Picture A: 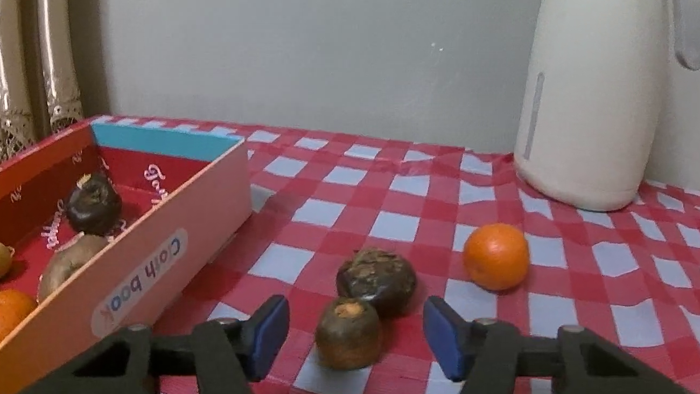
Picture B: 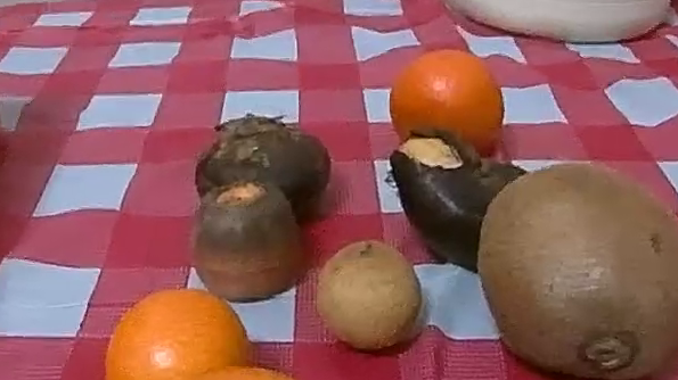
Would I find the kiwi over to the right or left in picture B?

right

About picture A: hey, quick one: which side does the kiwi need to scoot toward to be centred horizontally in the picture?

right

